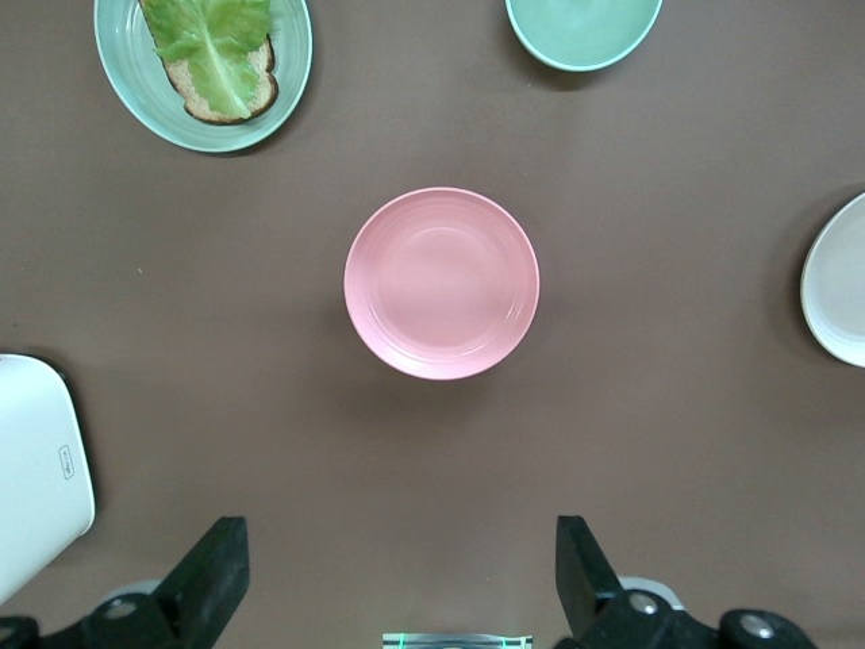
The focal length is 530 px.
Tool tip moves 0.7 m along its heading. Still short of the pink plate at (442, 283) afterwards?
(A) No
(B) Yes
A
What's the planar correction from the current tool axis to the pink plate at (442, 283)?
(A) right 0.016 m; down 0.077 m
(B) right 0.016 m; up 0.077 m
B
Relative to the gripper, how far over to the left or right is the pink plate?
Right 0.016 m
